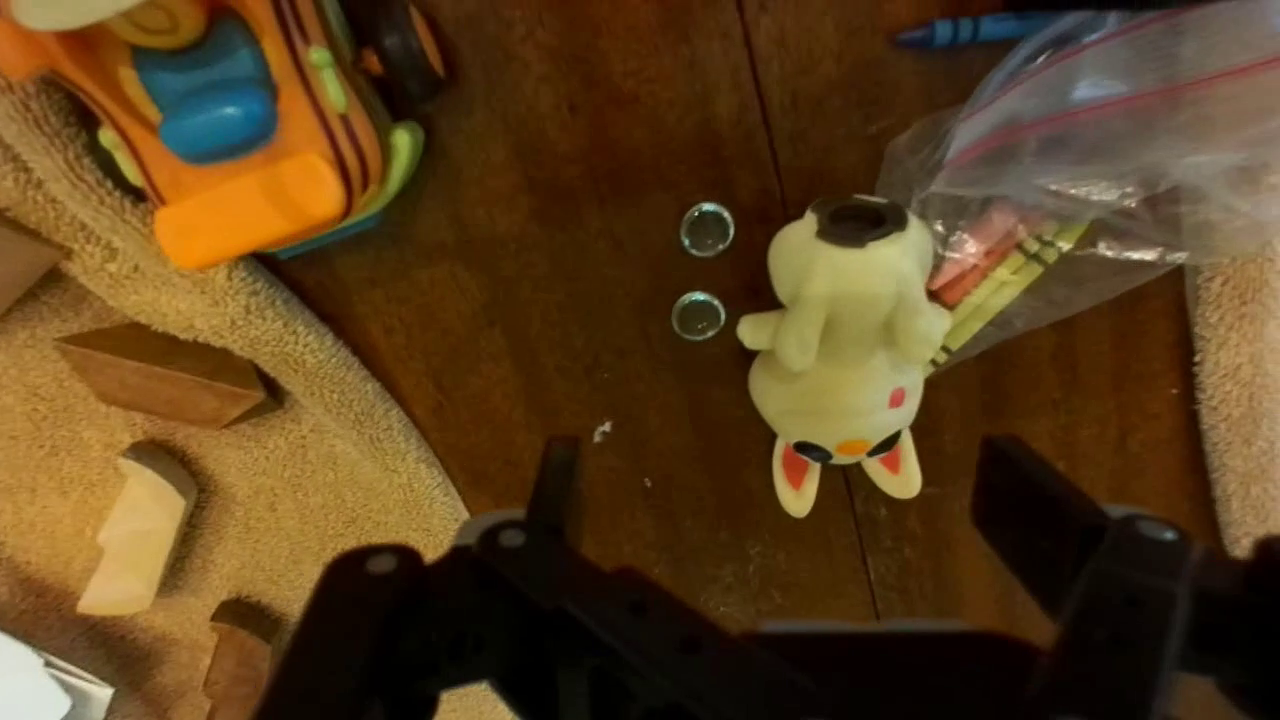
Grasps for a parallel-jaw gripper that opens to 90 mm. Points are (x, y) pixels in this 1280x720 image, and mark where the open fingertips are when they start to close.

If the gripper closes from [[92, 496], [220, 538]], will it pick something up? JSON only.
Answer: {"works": true}

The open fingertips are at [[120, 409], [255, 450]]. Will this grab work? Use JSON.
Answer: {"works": false, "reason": "slips"}

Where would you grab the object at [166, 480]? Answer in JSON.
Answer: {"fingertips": [[90, 497], [222, 537]]}

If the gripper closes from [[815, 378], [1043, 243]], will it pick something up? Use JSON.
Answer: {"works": false, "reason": "finger_hits_object"}

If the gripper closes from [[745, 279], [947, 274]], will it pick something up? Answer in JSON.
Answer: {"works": true}

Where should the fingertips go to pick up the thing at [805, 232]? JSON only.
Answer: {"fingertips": [[723, 403], [949, 280]]}

